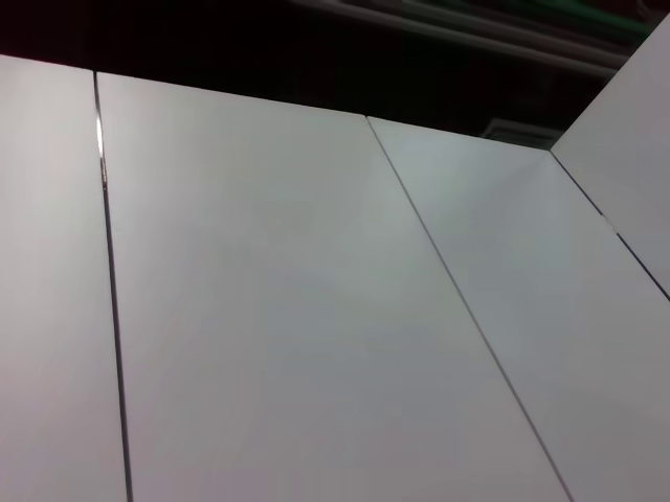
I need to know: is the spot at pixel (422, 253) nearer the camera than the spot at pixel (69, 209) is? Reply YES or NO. NO
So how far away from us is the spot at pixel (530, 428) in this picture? It's about 66.6 cm away.
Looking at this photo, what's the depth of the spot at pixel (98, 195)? I'd estimate 64.4 cm.
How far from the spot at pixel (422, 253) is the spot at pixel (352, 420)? I'd say 29.8 cm.
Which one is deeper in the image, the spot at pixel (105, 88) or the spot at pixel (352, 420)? I think the spot at pixel (105, 88).
